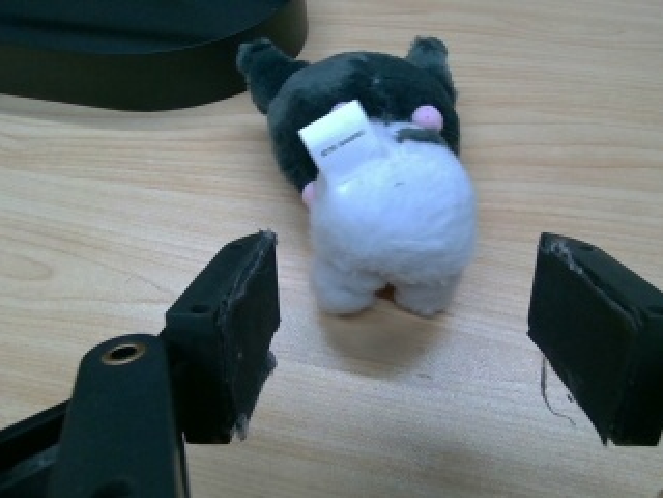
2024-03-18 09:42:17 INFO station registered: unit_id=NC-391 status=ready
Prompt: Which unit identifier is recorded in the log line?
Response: NC-391

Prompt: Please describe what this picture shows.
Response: A black and white plush toy with a tag lies on a light wood-grain surface between two dark gripper jaws, with part of a dark object visible at the upper left.

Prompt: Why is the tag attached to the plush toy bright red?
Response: The tag attached to the plush toy is white, not bright red.

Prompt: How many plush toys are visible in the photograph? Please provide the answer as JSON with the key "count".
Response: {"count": 1}

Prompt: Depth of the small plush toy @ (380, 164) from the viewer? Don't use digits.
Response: twelve centimetres

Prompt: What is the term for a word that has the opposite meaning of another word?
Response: Such a word is called an antonym.

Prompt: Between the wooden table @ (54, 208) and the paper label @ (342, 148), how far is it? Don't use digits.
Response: fourteen centimetres

